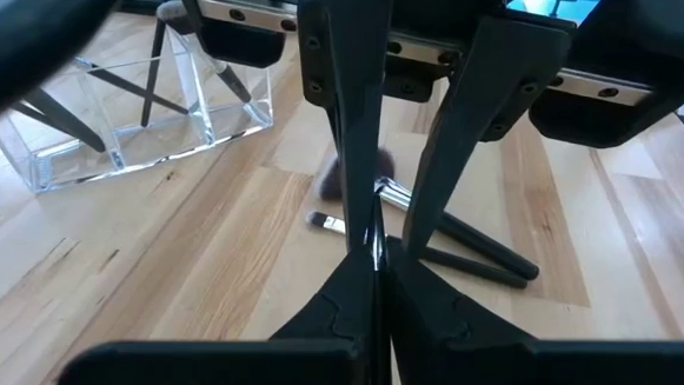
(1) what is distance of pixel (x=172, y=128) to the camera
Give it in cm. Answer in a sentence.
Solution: Pixel (x=172, y=128) has a depth from the camera of 33.0 cm.
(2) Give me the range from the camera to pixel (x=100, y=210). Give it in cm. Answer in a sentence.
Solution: The camera is separated from pixel (x=100, y=210) by 25.5 cm.
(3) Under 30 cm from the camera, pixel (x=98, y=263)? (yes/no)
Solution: yes
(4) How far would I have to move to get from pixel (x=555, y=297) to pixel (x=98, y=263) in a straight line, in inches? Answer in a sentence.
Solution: The actual distance between pixel (x=555, y=297) and pixel (x=98, y=263) is close to 10.4 in.
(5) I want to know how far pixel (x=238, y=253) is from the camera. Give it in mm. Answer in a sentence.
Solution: The camera is separated from pixel (x=238, y=253) by 231 mm.
